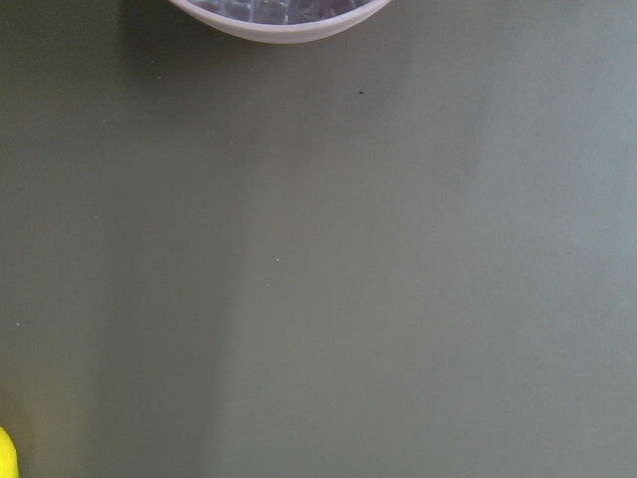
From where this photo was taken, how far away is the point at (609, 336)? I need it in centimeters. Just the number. 33.7
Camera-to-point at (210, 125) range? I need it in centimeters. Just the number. 32.3
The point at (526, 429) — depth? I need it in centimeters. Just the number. 33.9
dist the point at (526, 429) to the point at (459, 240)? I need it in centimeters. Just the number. 14.9
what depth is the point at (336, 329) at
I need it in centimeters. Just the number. 33.2
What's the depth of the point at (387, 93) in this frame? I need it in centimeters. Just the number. 32.4
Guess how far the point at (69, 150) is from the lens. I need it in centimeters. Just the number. 32.1
